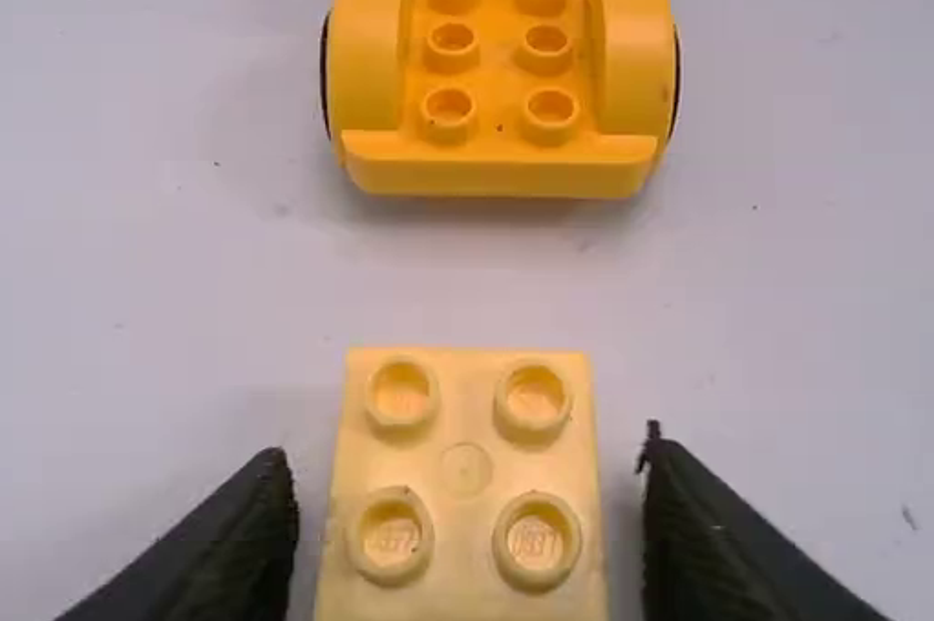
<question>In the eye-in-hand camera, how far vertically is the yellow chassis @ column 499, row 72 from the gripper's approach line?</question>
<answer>Up 43 millimetres.</answer>
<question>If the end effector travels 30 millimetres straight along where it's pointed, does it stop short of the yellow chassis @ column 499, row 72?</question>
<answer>Yes.</answer>
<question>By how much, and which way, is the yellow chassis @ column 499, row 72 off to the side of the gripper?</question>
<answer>Right 5 millimetres.</answer>
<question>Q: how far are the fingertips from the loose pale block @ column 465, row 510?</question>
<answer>13 millimetres.</answer>
